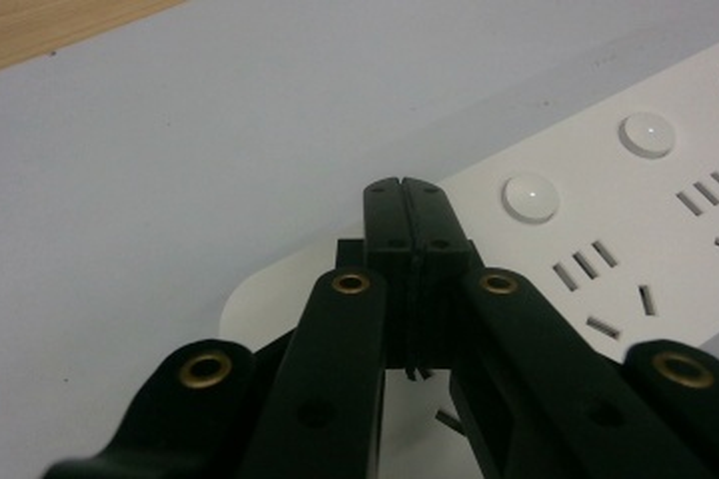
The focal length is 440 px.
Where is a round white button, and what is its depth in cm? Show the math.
Pixel: (648, 134)
Endpoints: (620, 135), (674, 135)
Size in pixels = 674 − 620 = 54 px
Real size ≈ 1.5 cm
Distance = focal length × real size / size in pixels = 440 × 1.5 / 54 = 12.2 cm
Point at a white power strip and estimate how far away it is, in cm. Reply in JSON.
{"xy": [632, 206], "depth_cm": 11.7}
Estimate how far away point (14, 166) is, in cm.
16.8
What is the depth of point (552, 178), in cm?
12.2
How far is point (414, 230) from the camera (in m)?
0.085
